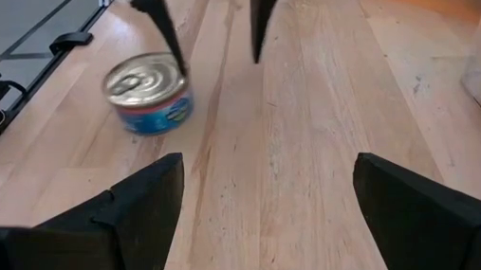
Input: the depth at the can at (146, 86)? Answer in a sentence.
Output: Seen from the camera, the can at (146, 86) lies at a depth of 11.3 inches.
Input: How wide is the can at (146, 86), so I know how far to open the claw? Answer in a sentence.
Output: The can at (146, 86) is approximately 2.7 inches in width.
